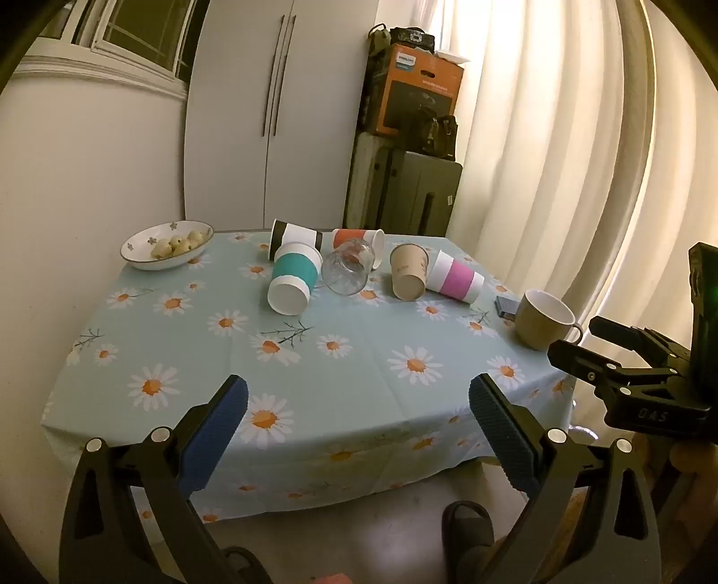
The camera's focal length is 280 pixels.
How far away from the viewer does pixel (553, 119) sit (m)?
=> about 0.686 meters
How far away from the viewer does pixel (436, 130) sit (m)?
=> about 1.087 meters
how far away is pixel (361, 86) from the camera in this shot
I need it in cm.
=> about 126.6 centimeters
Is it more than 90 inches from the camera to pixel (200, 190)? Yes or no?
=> no
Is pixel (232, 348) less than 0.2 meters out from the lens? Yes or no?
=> no
